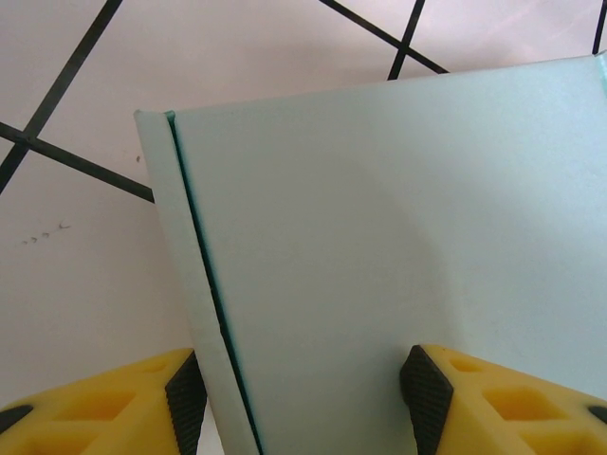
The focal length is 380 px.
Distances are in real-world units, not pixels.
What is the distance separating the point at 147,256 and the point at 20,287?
34mm

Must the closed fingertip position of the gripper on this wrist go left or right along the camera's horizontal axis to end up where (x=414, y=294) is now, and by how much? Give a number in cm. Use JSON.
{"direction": "right", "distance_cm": 2.9}

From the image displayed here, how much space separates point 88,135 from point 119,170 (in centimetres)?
1.4

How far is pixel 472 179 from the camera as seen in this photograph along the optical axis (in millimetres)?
111

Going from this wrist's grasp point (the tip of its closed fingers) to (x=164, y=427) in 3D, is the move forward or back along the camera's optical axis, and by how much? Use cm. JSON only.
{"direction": "back", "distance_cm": 2.4}

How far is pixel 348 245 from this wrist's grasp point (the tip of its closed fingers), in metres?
0.032

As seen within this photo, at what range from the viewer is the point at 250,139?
0.095 metres

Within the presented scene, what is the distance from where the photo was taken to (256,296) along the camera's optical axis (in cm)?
9.0

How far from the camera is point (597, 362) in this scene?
12.0cm

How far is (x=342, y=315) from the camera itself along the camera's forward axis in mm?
94

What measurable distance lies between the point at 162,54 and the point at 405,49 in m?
0.097

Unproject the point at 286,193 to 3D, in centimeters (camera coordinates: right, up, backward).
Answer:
(-0.4, 0.9, -9.5)

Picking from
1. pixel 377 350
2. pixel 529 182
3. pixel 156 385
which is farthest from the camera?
pixel 529 182

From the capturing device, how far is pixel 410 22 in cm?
15.9

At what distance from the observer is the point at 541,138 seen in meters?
0.120

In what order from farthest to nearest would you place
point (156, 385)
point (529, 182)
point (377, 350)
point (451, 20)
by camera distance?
point (451, 20), point (529, 182), point (377, 350), point (156, 385)

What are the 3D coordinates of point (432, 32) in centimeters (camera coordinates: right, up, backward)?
(5.7, 8.6, -16.2)

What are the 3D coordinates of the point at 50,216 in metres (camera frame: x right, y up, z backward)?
(-0.073, 0.004, -0.109)

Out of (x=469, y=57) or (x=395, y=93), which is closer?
(x=395, y=93)

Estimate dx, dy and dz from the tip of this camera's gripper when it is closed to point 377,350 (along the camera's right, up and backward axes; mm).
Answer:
(18, 3, -2)

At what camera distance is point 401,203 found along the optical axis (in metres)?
0.103

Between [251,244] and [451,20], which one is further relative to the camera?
[451,20]

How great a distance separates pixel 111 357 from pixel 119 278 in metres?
0.023

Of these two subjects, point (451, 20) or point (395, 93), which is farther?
point (451, 20)

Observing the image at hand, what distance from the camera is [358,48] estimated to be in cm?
14.9

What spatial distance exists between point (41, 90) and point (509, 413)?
0.485 ft

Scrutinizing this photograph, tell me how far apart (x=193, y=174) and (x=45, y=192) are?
53 millimetres
